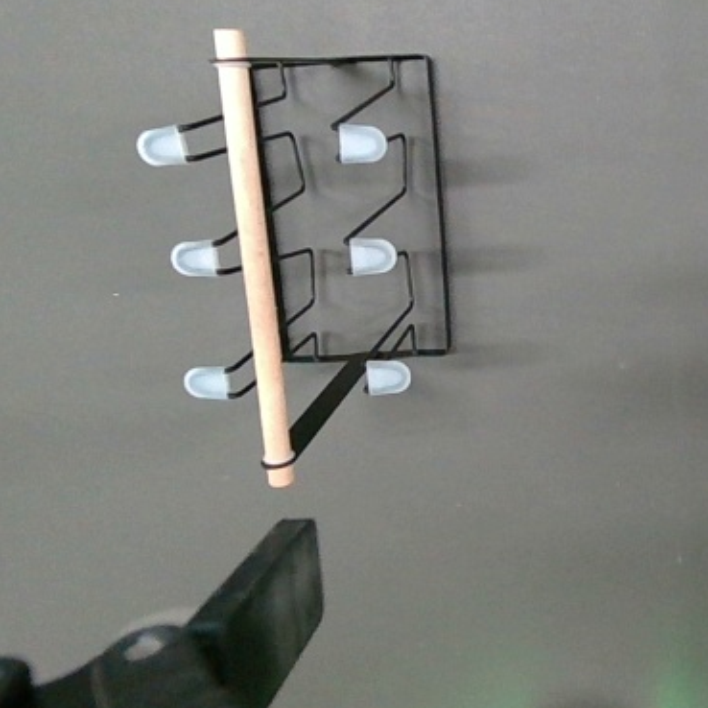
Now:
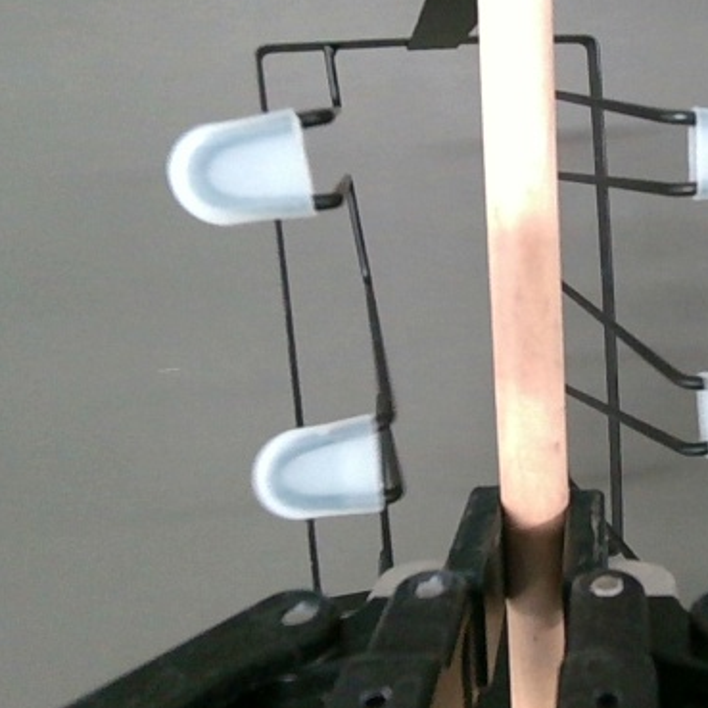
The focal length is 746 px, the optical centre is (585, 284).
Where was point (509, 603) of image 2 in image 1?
moved
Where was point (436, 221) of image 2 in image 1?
hidden
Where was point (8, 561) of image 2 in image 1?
out of view
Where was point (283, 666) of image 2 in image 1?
on the gripper
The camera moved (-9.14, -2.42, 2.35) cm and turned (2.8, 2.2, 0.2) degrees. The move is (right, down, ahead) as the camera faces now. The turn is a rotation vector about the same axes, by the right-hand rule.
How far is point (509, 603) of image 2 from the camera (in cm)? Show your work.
Same point in image 1: it moved, so can't triangulate
Estimated depth ≈ 15.4 cm
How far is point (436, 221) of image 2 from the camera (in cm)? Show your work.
Same point in image 1: hidden, so can't triangulate
Estimated depth ≈ 52.5 cm
